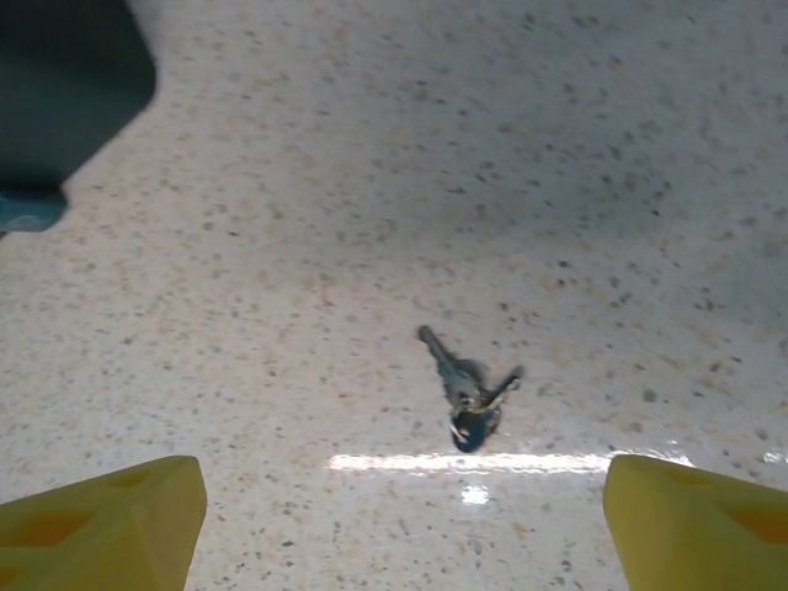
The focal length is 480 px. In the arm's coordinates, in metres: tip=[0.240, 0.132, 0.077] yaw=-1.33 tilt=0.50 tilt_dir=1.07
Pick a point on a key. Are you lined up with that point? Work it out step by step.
Key: pixel (468, 390)
Going straight down, the gripper lands at: (478, 385)
Offset right in the picture ≈ -0.004 m
Offset up in the picture ≈ -0.002 m
Picture right, in the arm's axes = (cos(yaw), sin(yaw)) = (cos(-1.33), sin(-1.33)) = (0.238, -0.971)
Picture up, in the arm's axes = (-sin(yaw), cos(yaw)) = (0.971, 0.238)
Move = offset right × picture right + offset up × picture up = -0.004 × (0.238, -0.971) + (-0.002) × (0.971, 0.238) = (-0.003, 0.003) m
Goal = tip + move = (0.240, 0.132) + (-0.003, 0.003) = (0.237, 0.135) m
Length of the move = √((-0.003)² + 0.003²) = 0.004 m
Lined up (within 0.02 m)? 0.004 < 0.02, so yes
